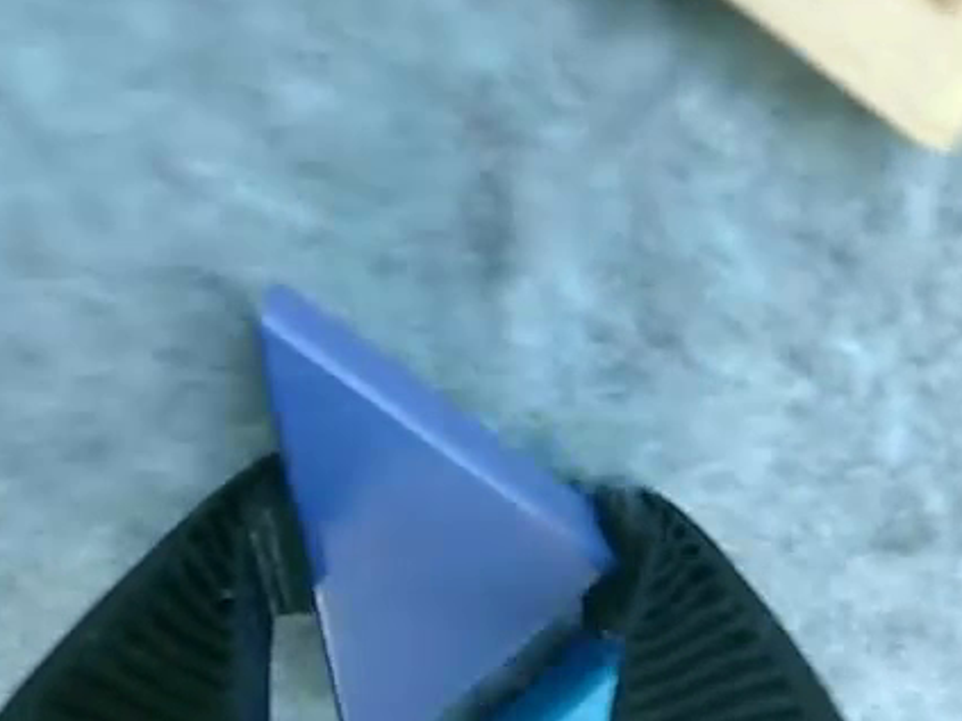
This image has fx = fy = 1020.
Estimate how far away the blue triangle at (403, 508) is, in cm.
10.6
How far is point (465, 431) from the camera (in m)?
0.105
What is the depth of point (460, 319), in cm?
10.8
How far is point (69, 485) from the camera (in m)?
0.117
